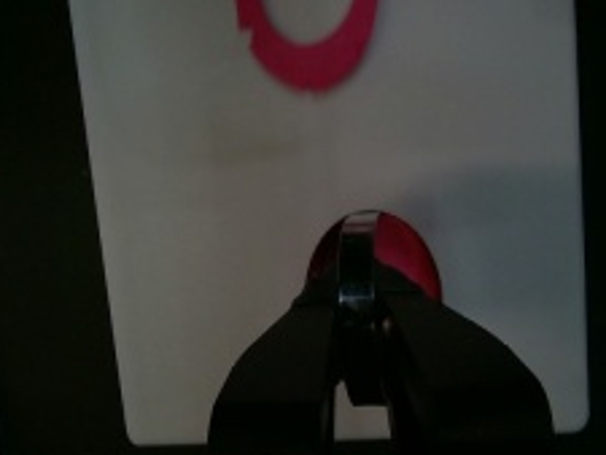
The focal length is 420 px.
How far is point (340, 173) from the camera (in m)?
0.215
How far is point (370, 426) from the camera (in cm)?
22.5
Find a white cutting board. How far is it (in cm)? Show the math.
Pixel: (216, 181)
Endpoints: (93, 169), (577, 152)
Size in pixels = √((577 - 93)² + (169 - 152)²) = 484 px
Real size ≈ 25.5 cm
Distance = focal length · real size / size in pixels = 420 · 25.5 / 484 = 22.1 cm
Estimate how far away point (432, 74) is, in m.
0.202
